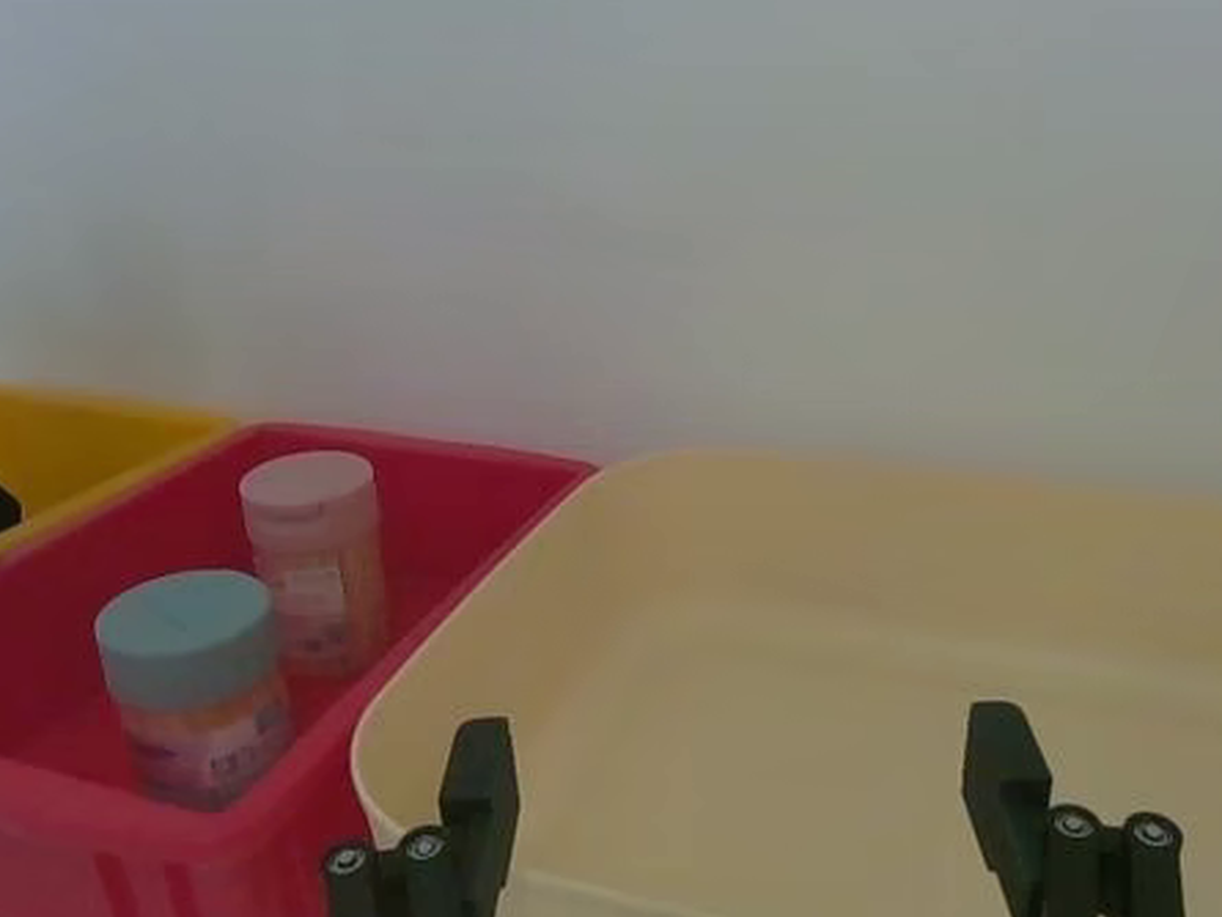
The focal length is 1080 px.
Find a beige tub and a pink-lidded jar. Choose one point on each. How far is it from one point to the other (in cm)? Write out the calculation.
Beige tub: at (737, 649), depth ≈ 45.2 cm
Pink-lidded jar: at (311, 503), depth ≈ 39.5 cm
Gap in the image plane ≈ 16.9 cm
Depth gap = 45.2 - 39.5 = 5.7 cm
Distance = √(gap in the image plane² + depth gap²) = √(16.9² + 5.7²) = 17.8 cm
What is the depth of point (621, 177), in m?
0.437
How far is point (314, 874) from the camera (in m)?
0.287
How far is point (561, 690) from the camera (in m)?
0.406
